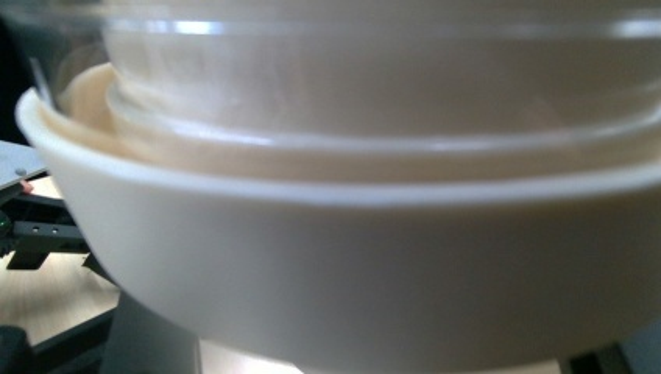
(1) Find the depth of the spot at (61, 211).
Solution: 24.0 centimeters
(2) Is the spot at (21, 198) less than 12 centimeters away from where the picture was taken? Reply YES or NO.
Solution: NO
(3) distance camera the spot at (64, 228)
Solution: 23.7 centimeters
